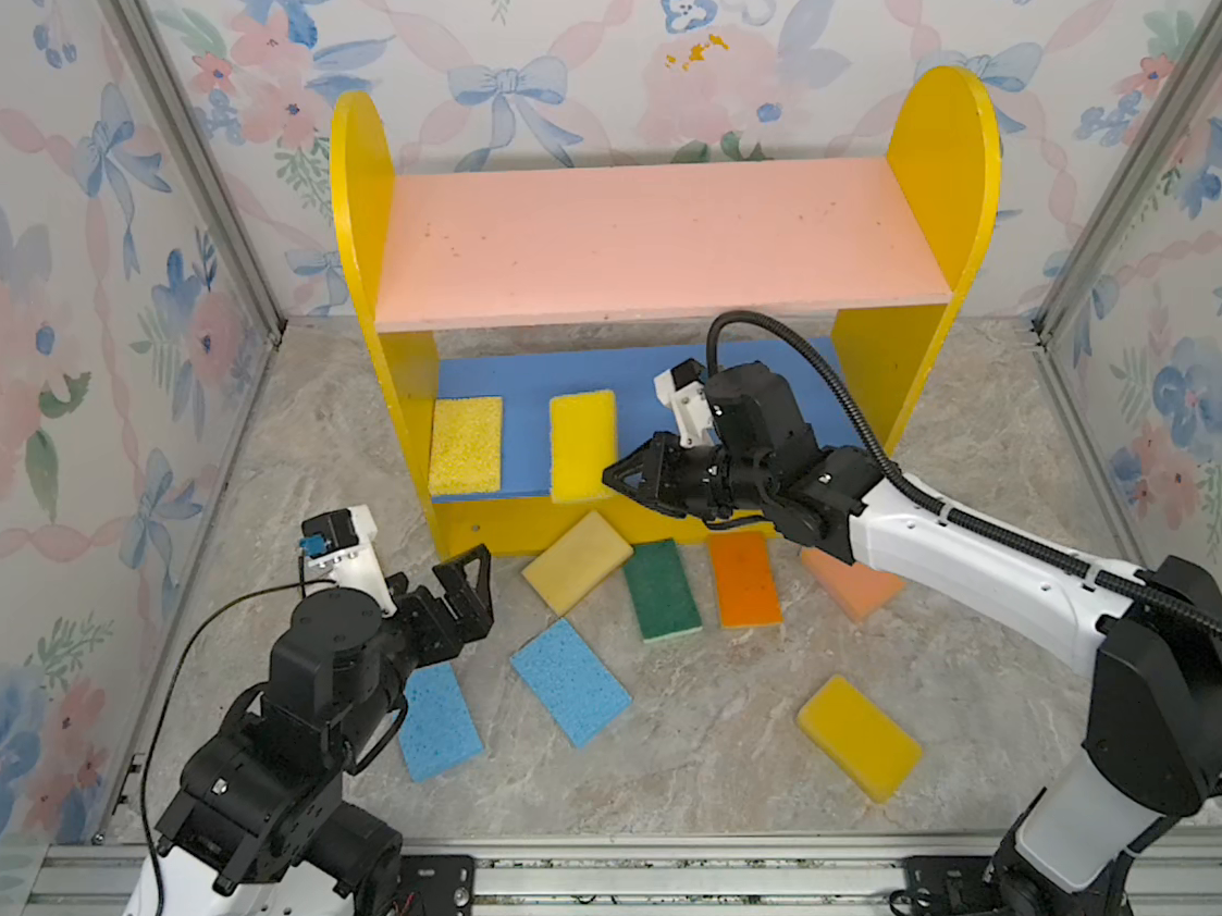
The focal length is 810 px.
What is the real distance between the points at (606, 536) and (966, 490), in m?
0.475
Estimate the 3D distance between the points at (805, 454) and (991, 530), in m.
0.161
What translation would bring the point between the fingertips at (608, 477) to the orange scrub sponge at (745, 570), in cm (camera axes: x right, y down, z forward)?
16.1, 12.4, 14.8
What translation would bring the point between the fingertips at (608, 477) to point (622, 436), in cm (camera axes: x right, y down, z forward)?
1.4, -4.0, 1.8
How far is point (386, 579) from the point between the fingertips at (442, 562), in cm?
5.0
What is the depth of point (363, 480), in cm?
105.6
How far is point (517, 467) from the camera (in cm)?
89.3
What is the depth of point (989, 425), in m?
1.118
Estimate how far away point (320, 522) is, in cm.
61.0
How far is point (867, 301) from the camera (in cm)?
69.3
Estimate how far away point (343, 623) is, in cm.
52.2
